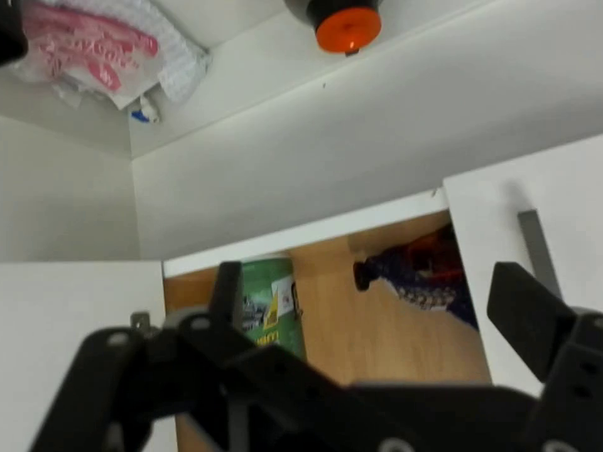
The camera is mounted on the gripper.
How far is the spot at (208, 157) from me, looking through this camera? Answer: approximately 34.3 in
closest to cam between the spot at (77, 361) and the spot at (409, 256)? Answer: the spot at (77, 361)
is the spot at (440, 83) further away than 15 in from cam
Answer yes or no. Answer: yes
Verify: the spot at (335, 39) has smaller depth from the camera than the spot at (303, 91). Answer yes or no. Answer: yes
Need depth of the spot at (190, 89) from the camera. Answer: approximately 34.0 in
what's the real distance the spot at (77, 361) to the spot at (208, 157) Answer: approximately 31.5 in
